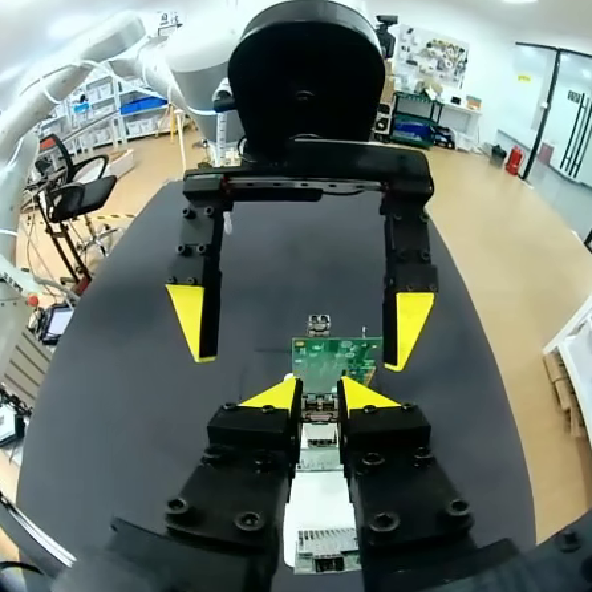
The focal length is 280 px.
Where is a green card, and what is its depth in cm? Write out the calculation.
Pixel: (337, 360)
Endpoints: (291, 365), (376, 365)
Size in the image = 376 − 291 = 85 px
True size ≈ 6.7 cm
Distance from the camera = focal length × true size ÷ size in the image = 280 × 6.7 ÷ 85 = 22.1 cm
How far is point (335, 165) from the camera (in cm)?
13.1
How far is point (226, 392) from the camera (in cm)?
29.1
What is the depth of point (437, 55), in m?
2.809
